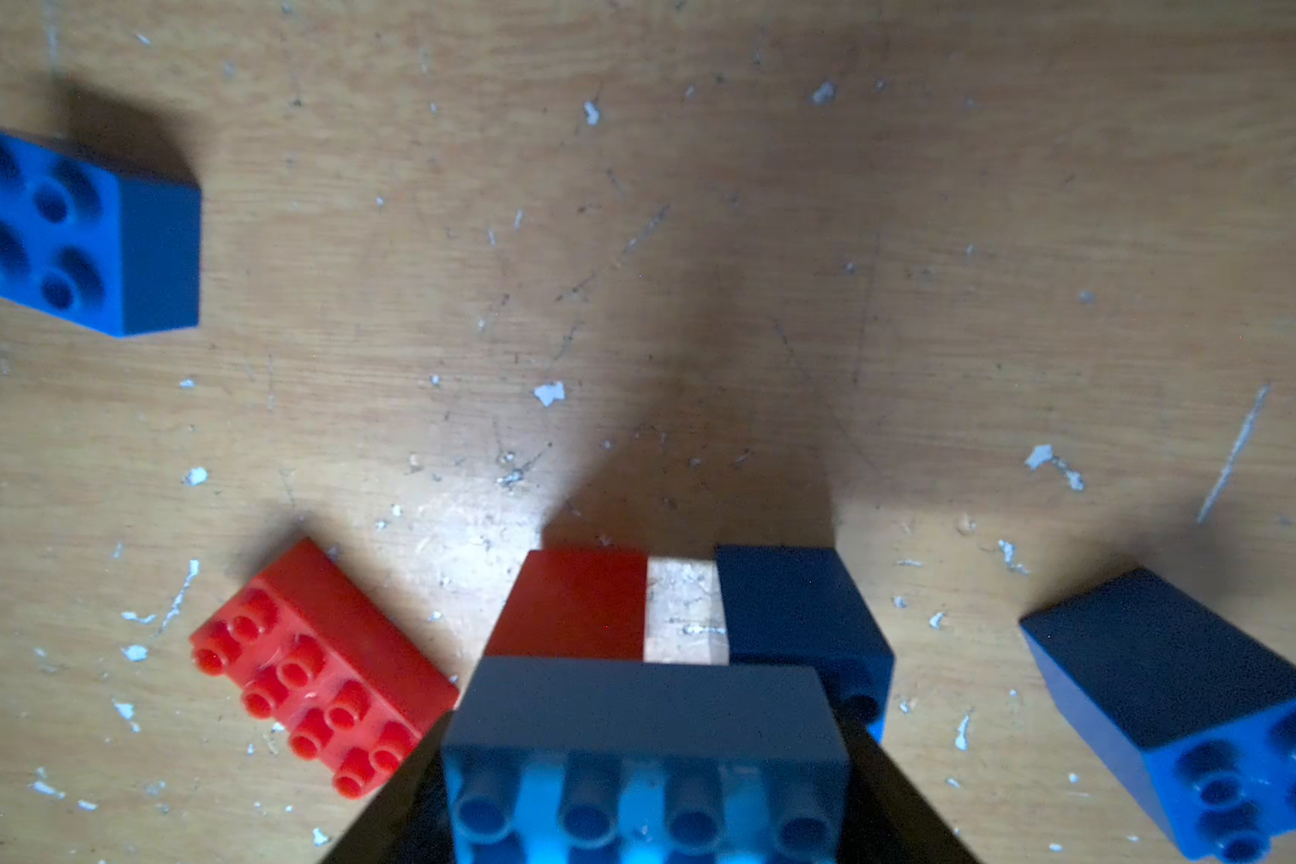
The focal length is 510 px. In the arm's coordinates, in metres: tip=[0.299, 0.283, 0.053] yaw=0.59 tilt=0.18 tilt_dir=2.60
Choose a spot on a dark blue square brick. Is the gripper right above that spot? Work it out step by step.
Dark blue square brick: pixel (792, 608)
Spot straight below the gripper: (627, 735)
Gap right in the image ~ 0.033 m
Gap up in the image ~ 0.015 m
Image right, in the arm's axes = (cos(yaw), sin(yaw)) = (cos(0.59), sin(0.59)) = (0.831, 0.556)
Image up, in the arm's axes = (-sin(yaw), cos(yaw)) = (-0.556, 0.831)
Move = gap right * image right + gap up * image up = 0.033 * (0.831, 0.556) + 0.015 * (-0.556, 0.831) = (0.019, 0.031) m
New position = tip + move = (0.299, 0.283) + (0.019, 0.031) = (0.318, 0.314) m
Distance to move = sqrt(0.019**2 + 0.031**2) = 0.036 m
Lined up (within 0.02 m)? 0.036 >= 0.02, so no
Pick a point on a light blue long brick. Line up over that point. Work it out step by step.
Light blue long brick: pixel (644, 702)
Spot straight below the gripper: (627, 735)
Gap right in the image ~ 0.004 m
Gap up in the image ~ 0.020 m
Image right, in the arm's axes = (cos(yaw), sin(yaw)) = (cos(0.59), sin(0.59)) = (0.831, 0.556)
Image up, in the arm's axes = (-sin(yaw), cos(yaw)) = (-0.556, 0.831)
Move = gap right * image right + gap up * image up = 0.004 * (0.831, 0.556) + 0.020 * (-0.556, 0.831) = (-0.008, 0.019) m
New position = tip + move = (0.299, 0.283) + (-0.008, 0.019) = (0.291, 0.302) m
Distance to move = sqrt((-0.008)**2 + 0.019**2) = 0.021 m
Lined up before moving (within 0.02 m)? 0.021 >= 0.02, so no
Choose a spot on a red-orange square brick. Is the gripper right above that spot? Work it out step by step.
Red-orange square brick: pixel (571, 605)
Spot straight below the gripper: (627, 735)
Gap right in the image ~ -0.014 m
Gap up in the image ~ 0.012 m
Image right, in the arm's axes = (cos(yaw), sin(yaw)) = (cos(0.59), sin(0.59)) = (0.831, 0.556)
Image up, in the arm's axes = (-sin(yaw), cos(yaw)) = (-0.556, 0.831)
Move = gap right * image right + gap up * image up = -0.014 * (0.831, 0.556) + 0.012 * (-0.556, 0.831) = (-0.018, 0.002) m
New position = tip + move = (0.299, 0.283) + (-0.018, 0.002) = (0.281, 0.285) m
Distance to move = sqrt((-0.018)**2 + 0.002**2) = 0.018 m
Lined up (within 0.02 m)? 0.018 < 0.02, so yes
